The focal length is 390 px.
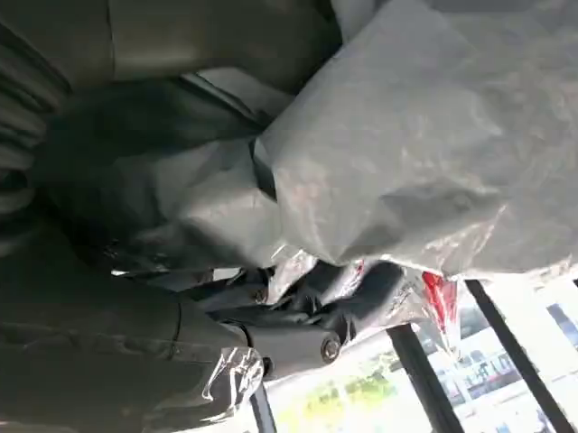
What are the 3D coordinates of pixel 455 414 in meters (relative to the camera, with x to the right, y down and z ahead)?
(1.295, 1.542, 2.969)

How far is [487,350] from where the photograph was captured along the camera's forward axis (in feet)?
9.992

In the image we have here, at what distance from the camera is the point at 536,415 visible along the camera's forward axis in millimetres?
2728

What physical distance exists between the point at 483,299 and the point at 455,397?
0.822 meters

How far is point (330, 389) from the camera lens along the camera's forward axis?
3.674 metres

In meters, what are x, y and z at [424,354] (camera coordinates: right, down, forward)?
(1.146, 1.169, 3.266)

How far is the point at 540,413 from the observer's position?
107.06 inches

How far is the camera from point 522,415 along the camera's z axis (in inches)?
109.19

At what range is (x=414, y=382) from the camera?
10.492 feet

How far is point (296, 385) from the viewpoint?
3.862m

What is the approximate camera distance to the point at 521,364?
287.2cm

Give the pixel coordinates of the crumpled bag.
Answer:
(476,144)
